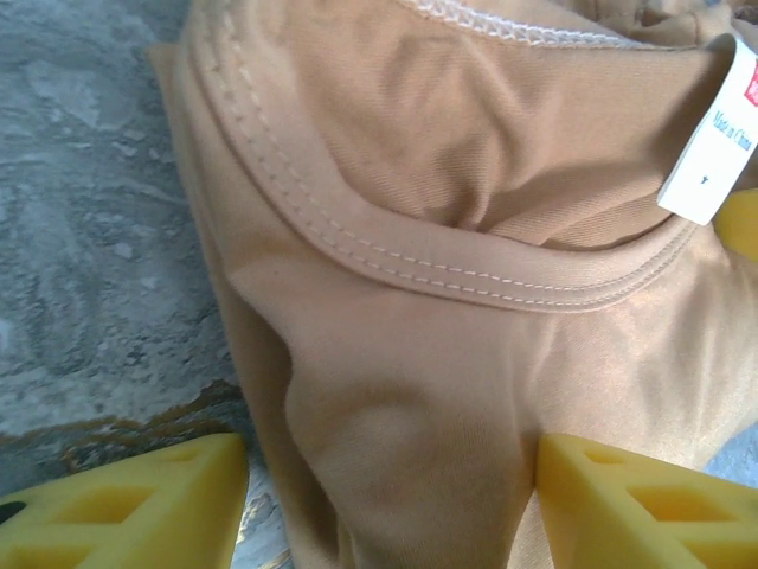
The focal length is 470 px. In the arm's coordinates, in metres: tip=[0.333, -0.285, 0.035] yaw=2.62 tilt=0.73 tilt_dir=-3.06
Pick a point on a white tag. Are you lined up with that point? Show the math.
White tag: at (719, 148)
Where the gripper would land if it went straight down: (391, 460)
Error right in the picture: about 0.060 m
Error up in the picture: about 0.063 m
Picture right, in the arm's axes = (cos(yaw), sin(yaw)) = (cos(2.62), sin(2.62)) = (-0.867, 0.498)
Picture up, in the arm's axes = (-sin(yaw), cos(yaw)) = (-0.498, -0.867)
Move = error right * picture right + error up * picture up = 0.060 * (-0.867, 0.498) + 0.063 * (-0.498, -0.867) = (-0.083, -0.025) m
Target = tip + move = (0.333, -0.285) + (-0.083, -0.025) = (0.250, -0.310) m
Length of the move = sqrt((-0.083)^2 + (-0.025)^2) = 0.087 m
Lined up (within 0.02 m)? 0.087 >= 0.02, so no
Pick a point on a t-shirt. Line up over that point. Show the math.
T-shirt: at (454, 275)
Where the gripper would land if it went straight down: (391, 460)
Error right in the picture: about 0.004 m
Error up in the picture: about 0.037 m
Picture right, in the arm's axes = (cos(yaw), sin(yaw)) = (cos(2.62), sin(2.62)) = (-0.867, 0.498)
Picture up, in the arm's axes = (-sin(yaw), cos(yaw)) = (-0.498, -0.867)
Move = error right * picture right + error up * picture up = 0.004 * (-0.867, 0.498) + 0.037 * (-0.498, -0.867) = (-0.022, -0.030) m
Target = tip + move = (0.333, -0.285) + (-0.022, -0.030) = (0.311, -0.315) m
Length of the move = sqrt((-0.022)^2 + (-0.030)^2) = 0.037 m
Lined up already (within 0.02 m)? 0.037 >= 0.02, so no
